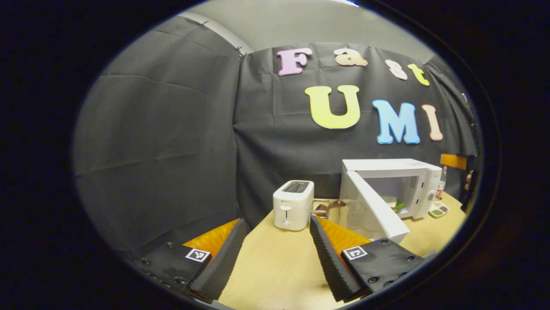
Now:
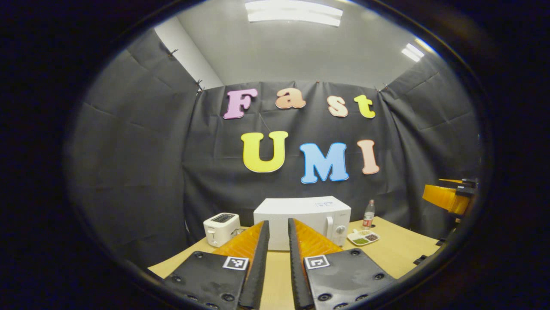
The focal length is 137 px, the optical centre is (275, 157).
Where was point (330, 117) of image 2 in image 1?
[393, 77]
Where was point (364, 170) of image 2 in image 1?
[431, 135]
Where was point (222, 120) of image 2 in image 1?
[277, 77]
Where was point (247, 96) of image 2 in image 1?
[302, 54]
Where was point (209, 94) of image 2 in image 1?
[254, 56]
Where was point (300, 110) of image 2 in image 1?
[363, 68]
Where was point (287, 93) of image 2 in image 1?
[344, 52]
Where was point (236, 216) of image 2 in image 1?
[311, 183]
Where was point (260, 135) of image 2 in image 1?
[328, 88]
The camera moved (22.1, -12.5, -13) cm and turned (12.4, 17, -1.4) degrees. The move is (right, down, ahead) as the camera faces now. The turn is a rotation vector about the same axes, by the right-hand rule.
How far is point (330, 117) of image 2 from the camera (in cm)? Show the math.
Same point in image 1: (393, 77)
Lens distortion: too large to triangulate
Depth: about 105.9 cm
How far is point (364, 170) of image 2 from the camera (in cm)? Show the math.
Same point in image 1: (431, 135)
Lens distortion: too large to triangulate
Depth: about 93.9 cm
